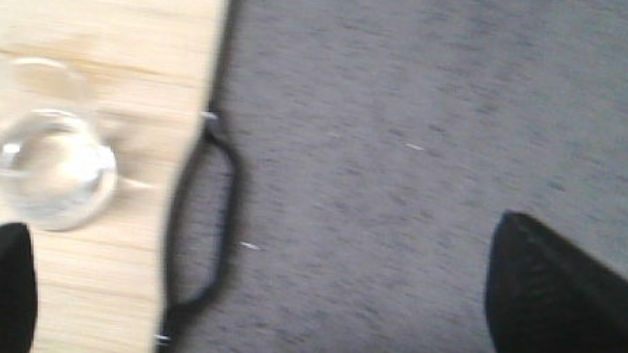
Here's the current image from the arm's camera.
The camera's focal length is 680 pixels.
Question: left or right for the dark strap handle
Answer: left

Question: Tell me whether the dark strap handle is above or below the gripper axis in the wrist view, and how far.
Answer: down: 11.2 cm

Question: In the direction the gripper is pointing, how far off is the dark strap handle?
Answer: about 12.6 cm

